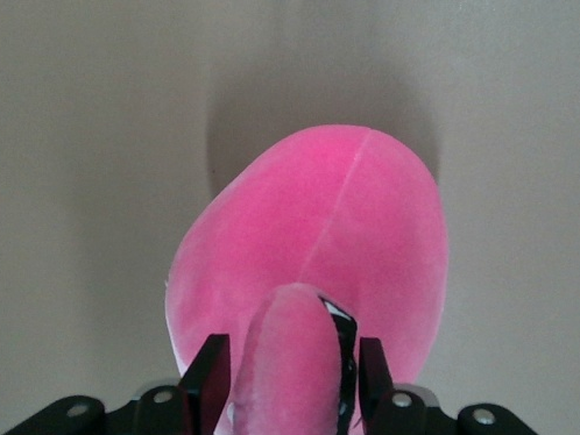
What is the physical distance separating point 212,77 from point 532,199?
0.220m

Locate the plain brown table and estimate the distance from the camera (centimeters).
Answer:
[85,100], 31.7 centimeters

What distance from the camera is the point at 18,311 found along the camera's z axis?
15.81 inches

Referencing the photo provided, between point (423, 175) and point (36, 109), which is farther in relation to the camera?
point (36, 109)

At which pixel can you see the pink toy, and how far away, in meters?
(330, 240), 0.187 meters

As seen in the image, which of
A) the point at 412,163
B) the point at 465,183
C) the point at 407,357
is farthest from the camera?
the point at 465,183

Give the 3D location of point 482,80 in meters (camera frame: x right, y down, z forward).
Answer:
(0.114, -0.081, 0.259)

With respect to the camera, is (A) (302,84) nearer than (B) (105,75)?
Yes

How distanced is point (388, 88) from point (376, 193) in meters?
0.097

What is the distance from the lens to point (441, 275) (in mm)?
228

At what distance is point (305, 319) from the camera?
0.438 feet

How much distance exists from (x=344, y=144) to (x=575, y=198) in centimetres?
16.4

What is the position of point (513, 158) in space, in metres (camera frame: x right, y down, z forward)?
(0.139, -0.037, 0.271)

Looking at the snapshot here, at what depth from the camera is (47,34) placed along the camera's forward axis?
30.5cm

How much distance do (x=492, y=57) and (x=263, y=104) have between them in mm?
141

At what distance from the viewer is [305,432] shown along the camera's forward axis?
125mm

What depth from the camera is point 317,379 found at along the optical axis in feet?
0.422

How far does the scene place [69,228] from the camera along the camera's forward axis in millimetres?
359

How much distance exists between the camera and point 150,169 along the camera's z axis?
326mm
